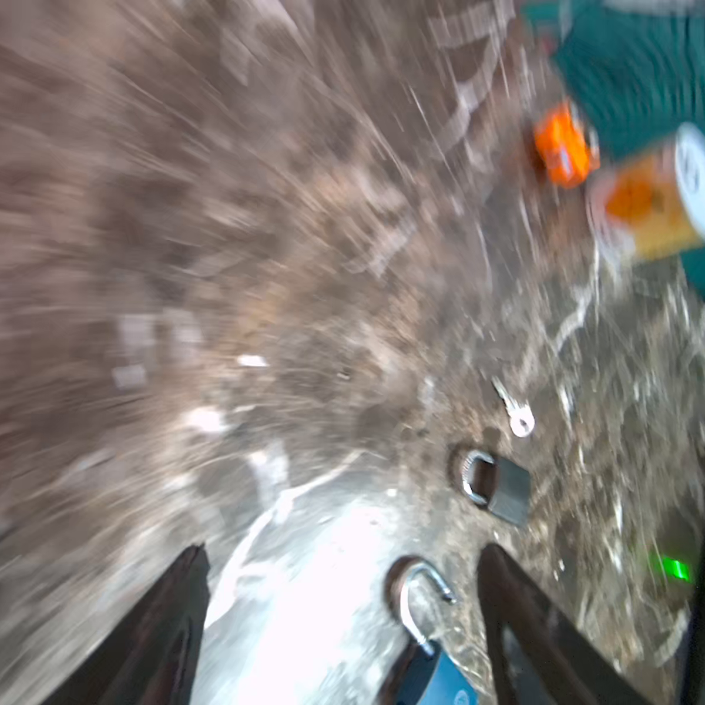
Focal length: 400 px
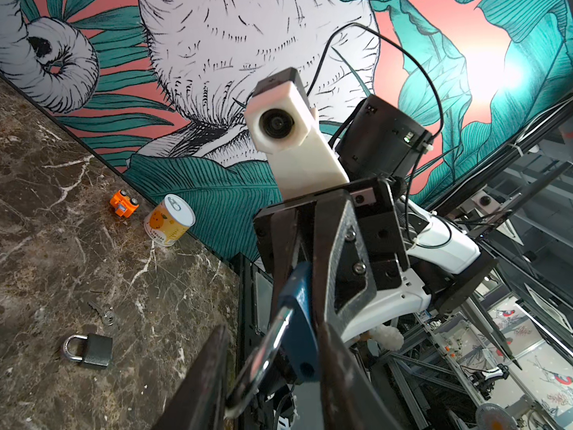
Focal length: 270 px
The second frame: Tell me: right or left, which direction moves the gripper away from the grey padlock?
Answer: right
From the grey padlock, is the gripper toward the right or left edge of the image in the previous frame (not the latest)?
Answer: left
